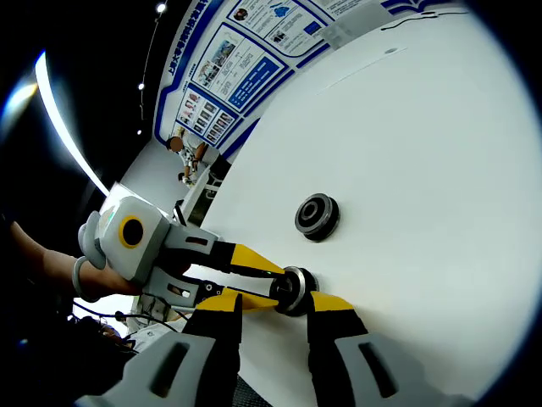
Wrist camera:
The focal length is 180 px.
Prompt: Order the spot at pixel (318, 159) and the spot at pixel (265, 315) by distance to the camera: which is closest?
Response: the spot at pixel (265, 315)

Prompt: How far off is the spot at pixel (175, 73) from whoever took this picture?
Response: ~194.5 cm

Prompt: What distance separates the spot at pixel (329, 136) from the camera?
Response: ~24.5 cm

